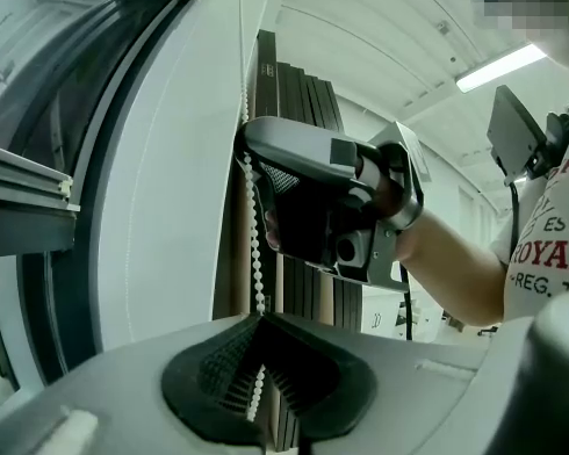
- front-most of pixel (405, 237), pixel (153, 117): pixel (405, 237)
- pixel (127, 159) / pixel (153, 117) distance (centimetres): 10.7
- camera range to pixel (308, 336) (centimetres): 7.8
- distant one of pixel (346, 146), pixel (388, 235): pixel (388, 235)
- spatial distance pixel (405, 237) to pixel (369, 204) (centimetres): 5.2
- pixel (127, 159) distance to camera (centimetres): 25.3
